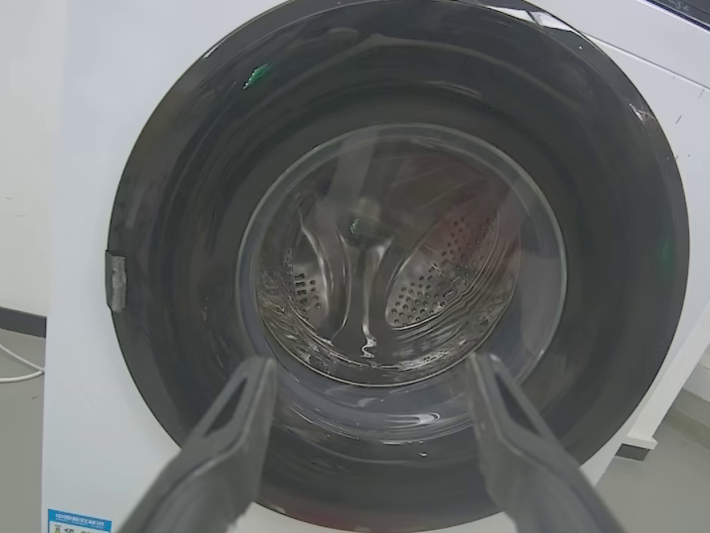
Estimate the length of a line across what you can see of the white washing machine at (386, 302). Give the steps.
Actual span ≈ 61.5 cm
Edges: (53, 289), (699, 315)
Apparent span = √((699 - 53)² + (315 - 289)²) = 647 px
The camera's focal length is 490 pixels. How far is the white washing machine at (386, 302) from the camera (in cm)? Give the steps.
Depth = focal length × actual span / apparent span = 490 × 61.5 / 647 = 46.6 cm
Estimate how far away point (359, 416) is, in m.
0.529
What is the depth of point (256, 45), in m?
0.337
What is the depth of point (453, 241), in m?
0.489
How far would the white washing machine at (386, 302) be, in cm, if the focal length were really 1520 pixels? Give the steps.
Depth = focal length × actual span / apparent span = 1520 × 61.5 / 647 = 144.5 cm
